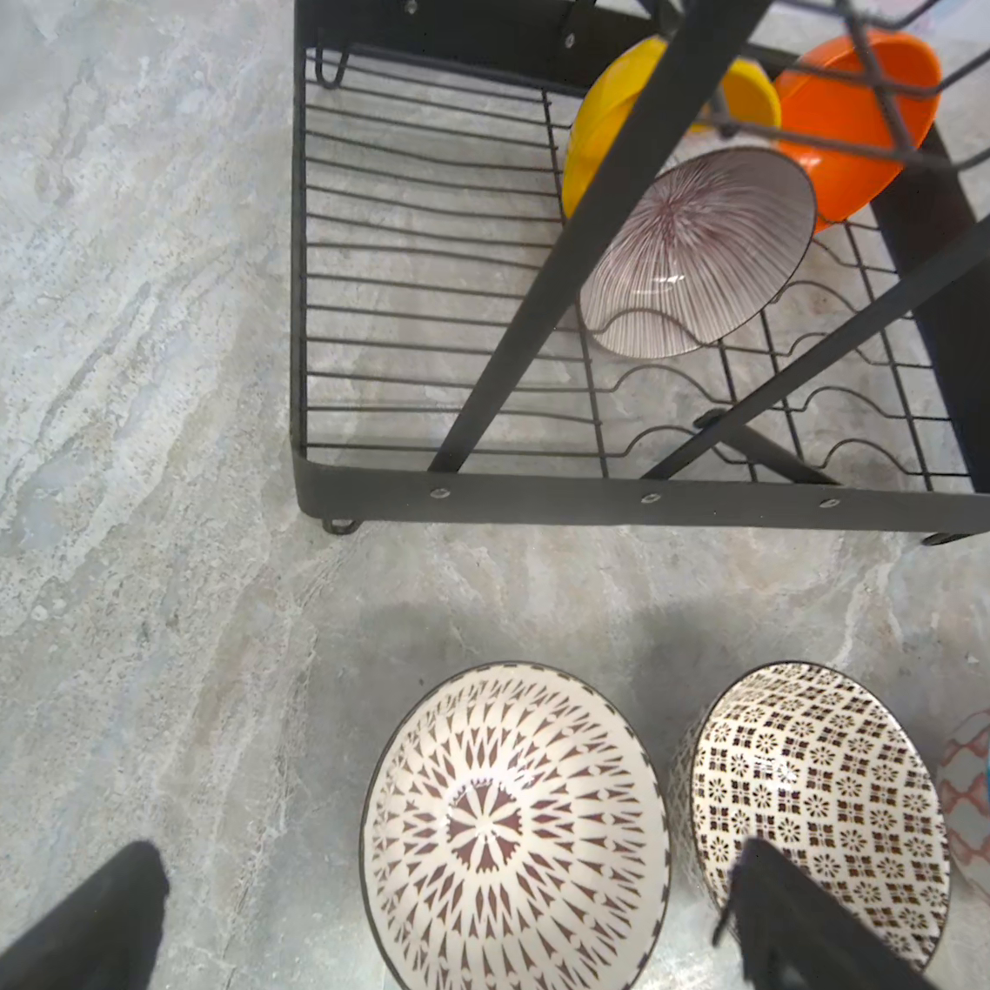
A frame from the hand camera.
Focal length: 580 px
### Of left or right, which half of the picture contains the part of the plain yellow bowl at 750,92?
right

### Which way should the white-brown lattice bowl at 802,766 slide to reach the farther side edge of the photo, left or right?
left

